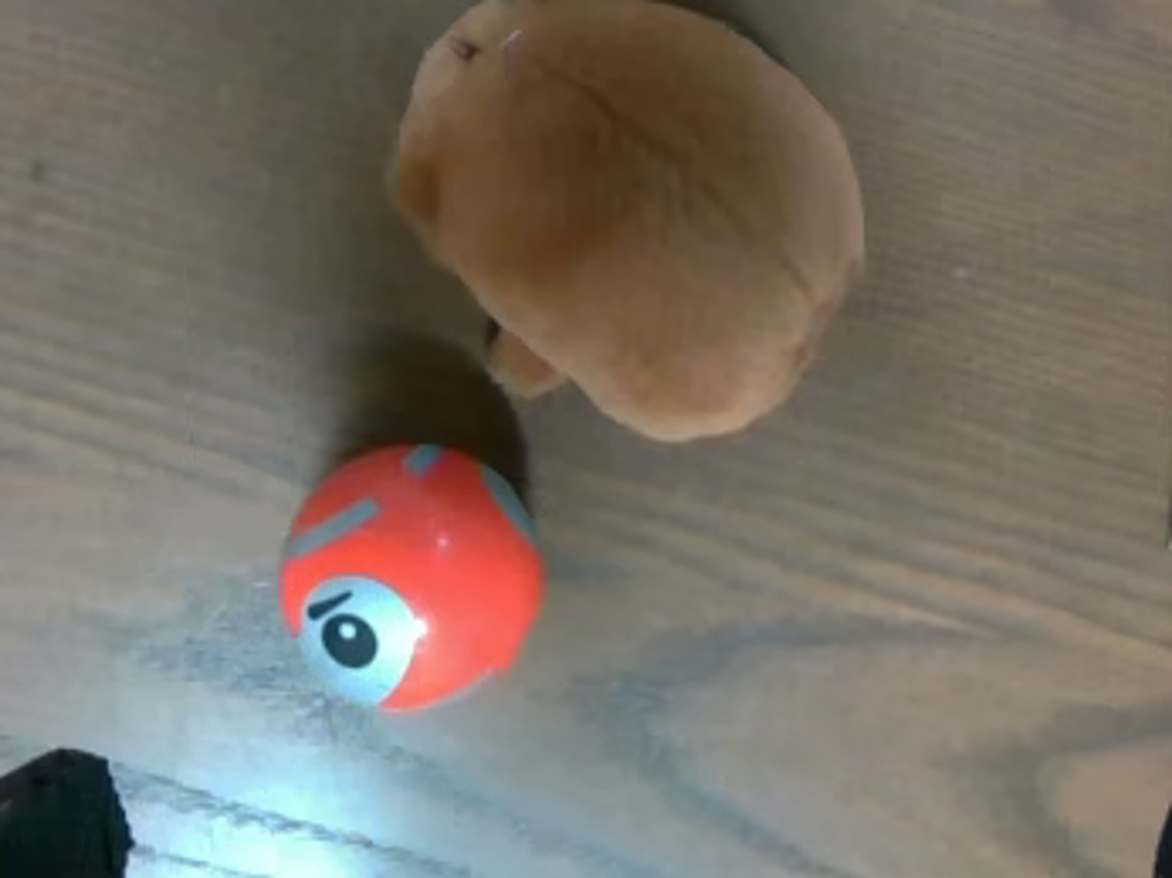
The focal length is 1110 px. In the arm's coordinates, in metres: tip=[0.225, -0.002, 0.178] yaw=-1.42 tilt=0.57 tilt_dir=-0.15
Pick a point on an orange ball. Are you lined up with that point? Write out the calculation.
Orange ball: pixel (408, 571)
Where the gripper would land: (494, 638)
Error right in the picture ~ -0.018 m
Error up in the picture ~ 0.015 m
Picture right, in the arm's axes = (cos(yaw), sin(yaw)) = (cos(-1.42), sin(-1.42)) = (0.150, -0.989)
Picture up, in the arm's axes = (-sin(yaw), cos(yaw)) = (0.989, 0.150)
Move = error right * picture right + error up * picture up = -0.018 * (0.150, -0.989) + 0.015 * (0.989, 0.150) = (0.012, 0.020) m
Goal = tip + move = (0.225, -0.002) + (0.012, 0.020) = (0.237, 0.018) m
Length of the move = sqrt(0.012**2 + 0.020**2) = 0.023 m
Lined up (within 0.02 m)? 0.023 >= 0.02, so no
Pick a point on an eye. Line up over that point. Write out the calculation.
Eye: pixel (364, 628)
Where the gripper would land: (494, 638)
Error right in the picture ~ -0.027 m
Error up in the picture ~ 0.003 m
Picture right, in the arm's axes = (cos(yaw), sin(yaw)) = (cos(-1.42), sin(-1.42)) = (0.150, -0.989)
Picture up, in the arm's axes = (-sin(yaw), cos(yaw)) = (0.989, 0.150)
Move = error right * picture right + error up * picture up = -0.027 * (0.150, -0.989) + 0.003 * (0.989, 0.150) = (-0.001, 0.027) m
Goal = tip + move = (0.225, -0.002) + (-0.001, 0.027) = (0.224, 0.025) m
Length of the move = sqrt((-0.001)**2 + 0.027**2) = 0.027 m
Lined up already (within 0.02 m)? 0.027 >= 0.02, so no
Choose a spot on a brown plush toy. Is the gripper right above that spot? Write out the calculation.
Brown plush toy: pixel (621, 171)
Where the gripper would land: (494, 638)
Error right in the picture ~ 0.020 m
Error up in the picture ~ 0.094 m
Picture right, in the arm's axes = (cos(yaw), sin(yaw)) = (cos(-1.42), sin(-1.42)) = (0.150, -0.989)
Picture up, in the arm's axes = (-sin(yaw), cos(yaw)) = (0.989, 0.150)
Move = error right * picture right + error up * picture up = 0.020 * (0.150, -0.989) + 0.094 * (0.989, 0.150) = (0.096, -0.006) m
Goal = tip + move = (0.225, -0.002) + (0.096, -0.006) = (0.321, -0.008) m
Length of the move = sqrt(0.096**2 + (-0.006)**2) = 0.096 m
Lined up (within 0.02 m)? 0.096 >= 0.02, so no
